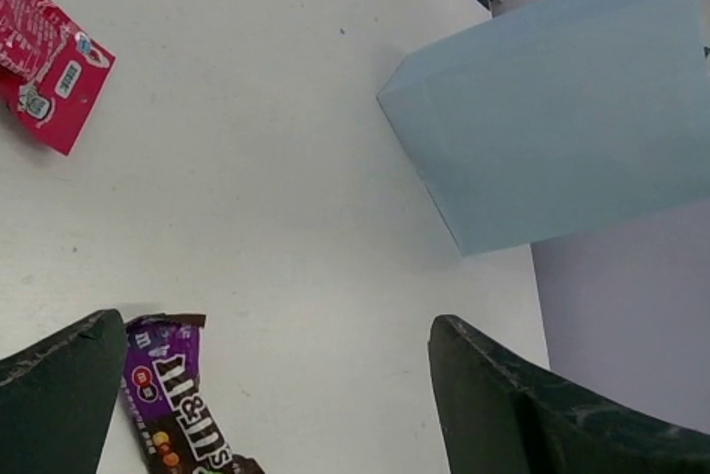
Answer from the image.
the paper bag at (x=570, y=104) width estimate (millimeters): 259
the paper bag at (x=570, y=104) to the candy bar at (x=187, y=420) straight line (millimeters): 409
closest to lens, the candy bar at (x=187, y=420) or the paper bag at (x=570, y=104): candy bar
